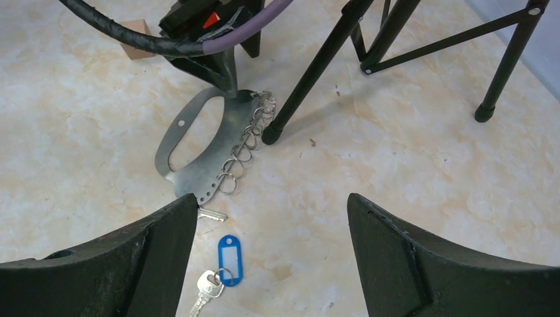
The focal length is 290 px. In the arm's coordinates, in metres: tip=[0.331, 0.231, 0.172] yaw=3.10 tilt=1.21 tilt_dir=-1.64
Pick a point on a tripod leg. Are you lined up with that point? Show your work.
Tripod leg: at (498, 80)
Going straight down, the gripper lands at: (260, 230)
Offset right in the picture ≈ 0.242 m
Offset up in the picture ≈ 0.148 m
Picture right, in the arm's axes = (cos(yaw), sin(yaw)) = (cos(3.10), sin(3.10)) = (-0.999, 0.042)
Picture up, in the arm's axes = (-sin(yaw), cos(yaw)) = (-0.042, -0.999)
Move = offset right × picture right + offset up × picture up = 0.242 × (-0.999, 0.042) + 0.148 × (-0.042, -0.999) = (-0.248, -0.138) m
Target = tip + move = (0.331, 0.231) + (-0.248, -0.138) = (0.083, 0.093) m
Distance to move = √((-0.248)² + (-0.138)²) = 0.284 m
Lined up (within 0.02 m)? 0.284 ≥ 0.02, so no
